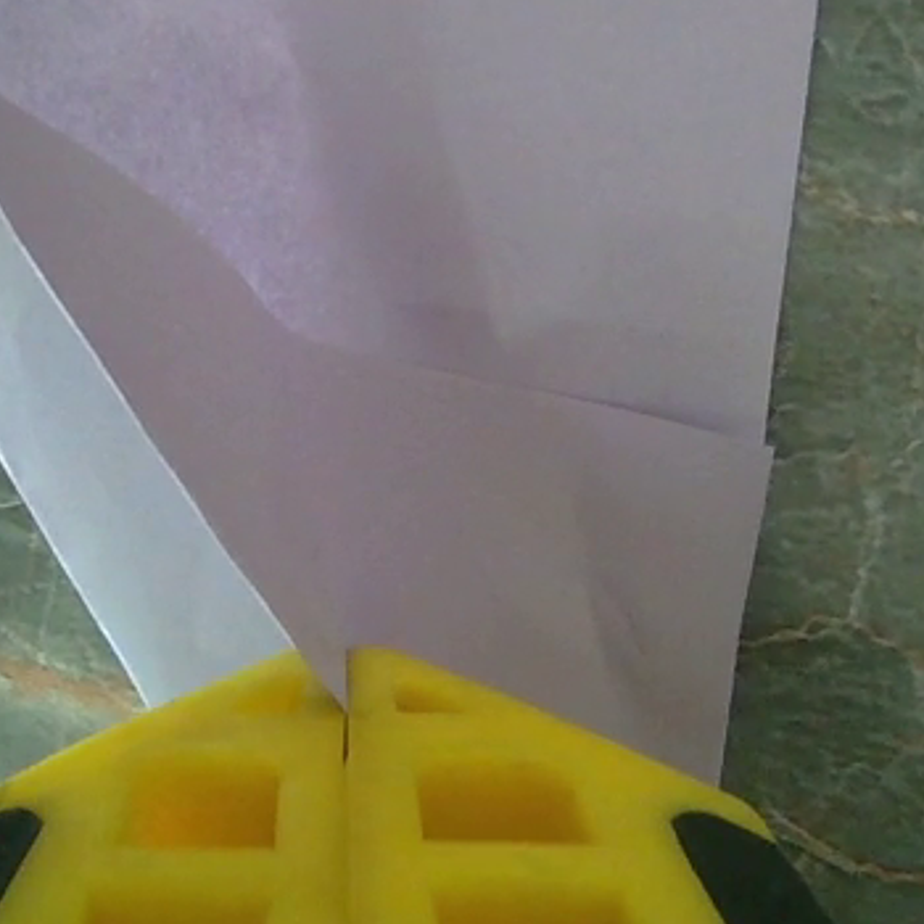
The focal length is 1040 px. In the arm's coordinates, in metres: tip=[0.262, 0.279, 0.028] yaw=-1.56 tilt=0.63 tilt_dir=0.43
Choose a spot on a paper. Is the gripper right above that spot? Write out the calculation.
Paper: at (363, 51)
Going straight down, the gripper lands at: (390, 672)
Error right in the image ≈ -0.002 m
Error up in the image ≈ 0.065 m
Image right, in the arm's axes = (cos(yaw), sin(yaw)) = (cos(-1.56), sin(-1.56)) = (0.011, -1.000)
Image up, in the arm's axes = (-sin(yaw), cos(yaw)) = (1.000, 0.011)
Move = error right · image right + error up · image up = -0.002 · (0.011, -1.000) + 0.065 · (1.000, 0.011) = (0.065, 0.003) m
Goal = tip + move = (0.262, 0.279) + (0.065, 0.003) = (0.327, 0.282) m
Length of the move = √(0.065² + 0.003²) = 0.065 m
Lined up (within 0.02 m)? 0.065 ≥ 0.02, so no
